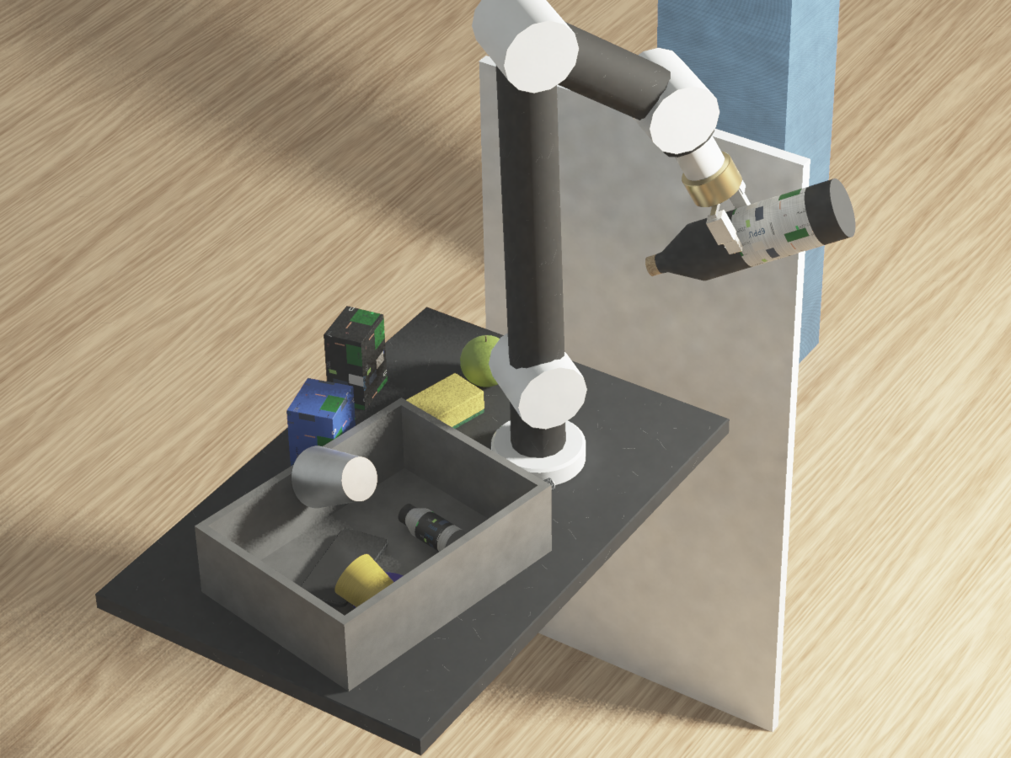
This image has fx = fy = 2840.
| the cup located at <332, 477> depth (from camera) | 4.0 metres |
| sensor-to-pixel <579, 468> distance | 4.2 metres |
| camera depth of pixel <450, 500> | 4.1 metres |
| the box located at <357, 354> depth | 4.3 metres |
